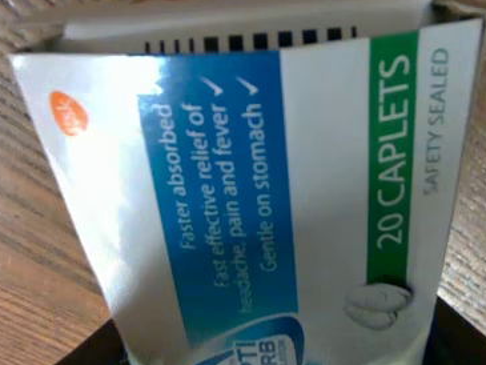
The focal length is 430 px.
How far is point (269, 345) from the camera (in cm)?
6.5
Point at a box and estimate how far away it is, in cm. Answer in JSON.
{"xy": [249, 112], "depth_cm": 4.8}
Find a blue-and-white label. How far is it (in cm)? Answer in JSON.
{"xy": [213, 128], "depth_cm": 4.9}
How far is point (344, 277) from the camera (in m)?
0.06
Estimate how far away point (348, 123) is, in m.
0.05
